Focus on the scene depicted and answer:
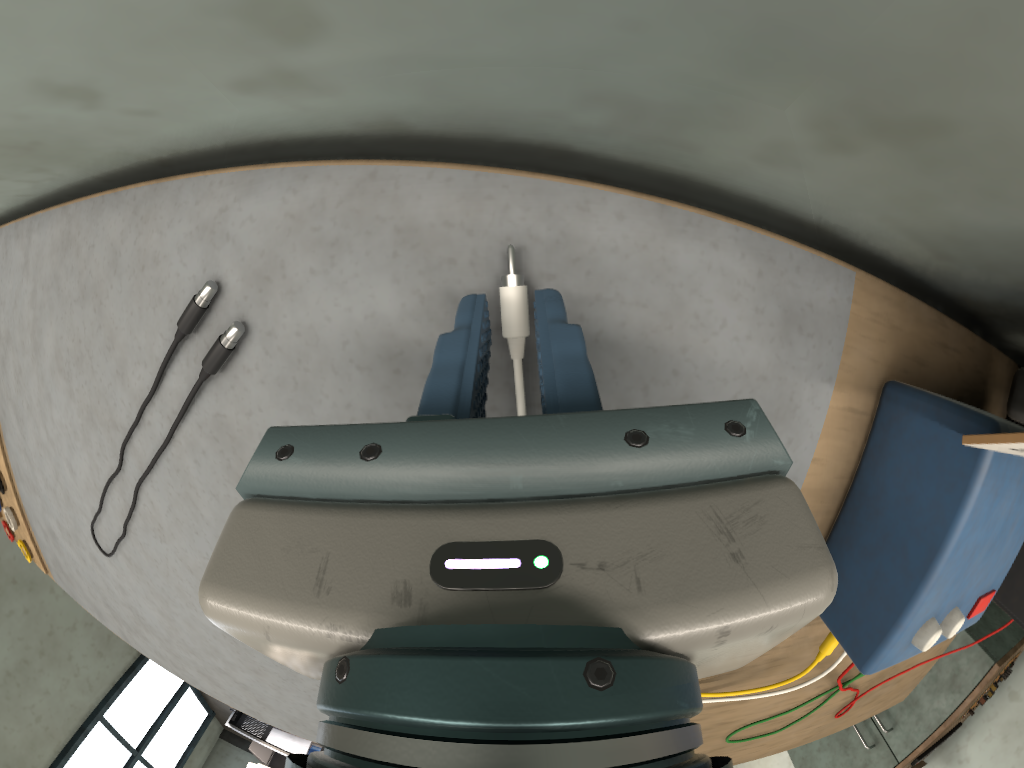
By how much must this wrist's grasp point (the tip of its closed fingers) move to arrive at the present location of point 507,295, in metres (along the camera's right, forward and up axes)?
(-0.002, 0.013, 0.010)

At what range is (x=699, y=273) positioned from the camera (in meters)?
0.179

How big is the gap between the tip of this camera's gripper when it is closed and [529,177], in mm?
69

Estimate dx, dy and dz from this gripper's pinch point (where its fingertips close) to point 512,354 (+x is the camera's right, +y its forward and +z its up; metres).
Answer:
(0.000, 0.022, -0.015)

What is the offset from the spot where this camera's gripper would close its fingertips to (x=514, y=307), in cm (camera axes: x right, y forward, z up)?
(0.1, 1.3, 0.5)

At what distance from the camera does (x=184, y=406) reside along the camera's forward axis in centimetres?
20.0

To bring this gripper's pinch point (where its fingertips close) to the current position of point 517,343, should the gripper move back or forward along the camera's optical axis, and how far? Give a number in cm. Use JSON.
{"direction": "forward", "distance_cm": 1.9}

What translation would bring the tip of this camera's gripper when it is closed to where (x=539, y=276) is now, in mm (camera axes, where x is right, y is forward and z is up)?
(13, 21, 21)

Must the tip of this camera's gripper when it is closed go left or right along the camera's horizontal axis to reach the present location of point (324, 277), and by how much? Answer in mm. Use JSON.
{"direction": "left", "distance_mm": 95}

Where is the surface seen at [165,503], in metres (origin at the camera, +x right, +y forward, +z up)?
(-0.276, 0.228, -0.095)

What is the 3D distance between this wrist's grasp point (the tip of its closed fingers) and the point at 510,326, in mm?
16

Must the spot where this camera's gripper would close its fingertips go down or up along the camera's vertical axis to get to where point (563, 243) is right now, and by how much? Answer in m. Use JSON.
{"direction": "up", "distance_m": 0.036}

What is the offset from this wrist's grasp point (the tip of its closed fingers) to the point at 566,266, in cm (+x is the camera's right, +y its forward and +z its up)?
(2.5, 2.0, 2.6)

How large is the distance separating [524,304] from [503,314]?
0.010 m

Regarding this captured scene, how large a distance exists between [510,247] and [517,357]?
1.96 inches

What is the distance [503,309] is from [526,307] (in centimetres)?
1.0

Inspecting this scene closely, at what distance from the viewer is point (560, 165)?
199 mm

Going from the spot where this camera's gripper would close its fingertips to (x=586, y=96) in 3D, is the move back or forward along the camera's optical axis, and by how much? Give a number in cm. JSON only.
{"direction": "back", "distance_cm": 4.8}

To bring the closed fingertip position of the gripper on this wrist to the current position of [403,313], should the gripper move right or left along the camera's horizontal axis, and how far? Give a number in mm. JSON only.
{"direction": "left", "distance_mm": 53}

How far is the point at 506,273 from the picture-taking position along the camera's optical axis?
183mm
